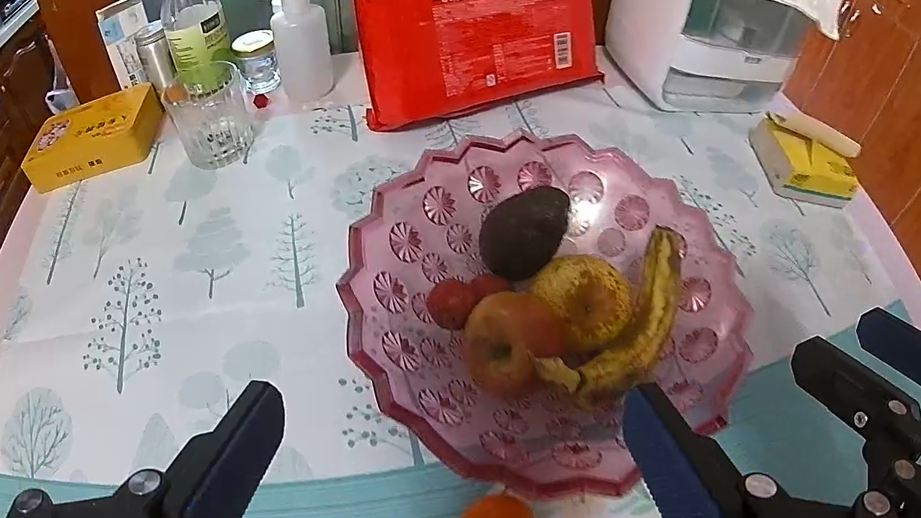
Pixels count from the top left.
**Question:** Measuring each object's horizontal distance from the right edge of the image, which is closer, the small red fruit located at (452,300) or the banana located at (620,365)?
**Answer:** the banana

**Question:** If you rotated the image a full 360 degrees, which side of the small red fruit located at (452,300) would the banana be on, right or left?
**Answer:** right

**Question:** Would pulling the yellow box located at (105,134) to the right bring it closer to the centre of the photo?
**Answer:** yes

